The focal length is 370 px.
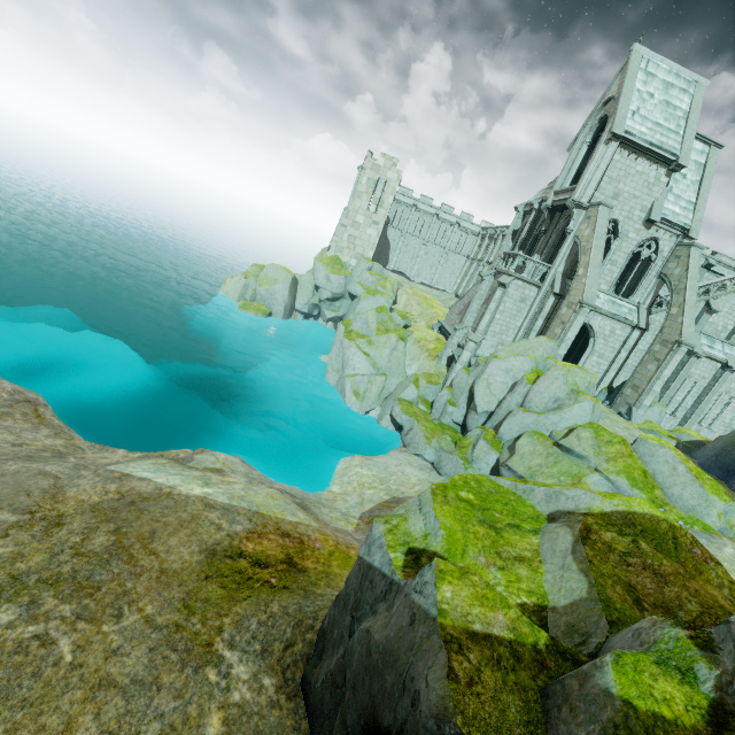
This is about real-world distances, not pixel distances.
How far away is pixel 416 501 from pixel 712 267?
35137mm

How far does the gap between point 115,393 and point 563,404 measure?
24012 millimetres

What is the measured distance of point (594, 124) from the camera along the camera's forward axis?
2511 cm

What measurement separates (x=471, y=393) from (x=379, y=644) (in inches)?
842

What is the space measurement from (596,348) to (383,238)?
4018 cm

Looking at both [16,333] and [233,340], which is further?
[233,340]

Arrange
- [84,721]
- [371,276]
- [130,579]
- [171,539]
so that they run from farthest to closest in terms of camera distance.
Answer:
[371,276] > [171,539] > [130,579] > [84,721]

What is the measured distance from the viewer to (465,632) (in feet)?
10.9

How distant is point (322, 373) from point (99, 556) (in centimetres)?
2690

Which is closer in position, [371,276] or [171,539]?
[171,539]

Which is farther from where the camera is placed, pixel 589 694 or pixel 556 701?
pixel 556 701

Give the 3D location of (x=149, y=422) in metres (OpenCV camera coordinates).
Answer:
(-12.58, 3.15, 21.25)

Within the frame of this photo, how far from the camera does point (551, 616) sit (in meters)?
4.46

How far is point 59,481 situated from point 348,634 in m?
8.52

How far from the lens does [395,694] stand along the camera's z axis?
334 cm

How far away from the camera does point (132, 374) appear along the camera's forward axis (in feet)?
76.6

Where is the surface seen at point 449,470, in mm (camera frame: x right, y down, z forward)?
(4601, 5760, 20594)

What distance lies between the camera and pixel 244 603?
25.3 ft

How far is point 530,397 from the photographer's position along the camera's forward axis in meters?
19.2

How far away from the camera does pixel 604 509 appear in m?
5.91

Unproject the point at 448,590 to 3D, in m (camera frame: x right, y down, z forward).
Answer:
(0.80, 2.21, 3.64)

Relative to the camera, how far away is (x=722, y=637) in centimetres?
290

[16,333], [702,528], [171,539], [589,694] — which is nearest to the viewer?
[589,694]
